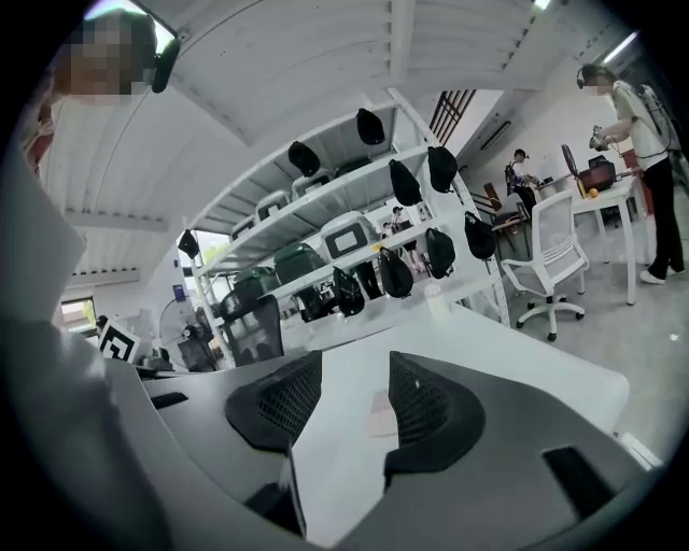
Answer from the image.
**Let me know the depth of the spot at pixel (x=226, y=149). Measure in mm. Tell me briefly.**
Looks like 1394 millimetres.

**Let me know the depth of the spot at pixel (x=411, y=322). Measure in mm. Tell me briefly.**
Looks like 655 millimetres.

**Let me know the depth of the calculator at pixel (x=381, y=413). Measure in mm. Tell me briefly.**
Looks like 276 millimetres.

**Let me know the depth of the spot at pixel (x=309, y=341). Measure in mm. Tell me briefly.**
Looks like 997 millimetres.

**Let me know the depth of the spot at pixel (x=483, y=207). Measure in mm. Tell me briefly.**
Looks like 3592 millimetres.

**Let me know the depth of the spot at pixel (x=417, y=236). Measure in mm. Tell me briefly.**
Looks like 808 millimetres.

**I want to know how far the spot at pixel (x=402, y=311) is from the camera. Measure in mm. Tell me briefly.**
Depth: 878 millimetres.

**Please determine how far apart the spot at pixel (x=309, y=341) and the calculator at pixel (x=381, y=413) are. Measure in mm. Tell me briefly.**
~806 millimetres

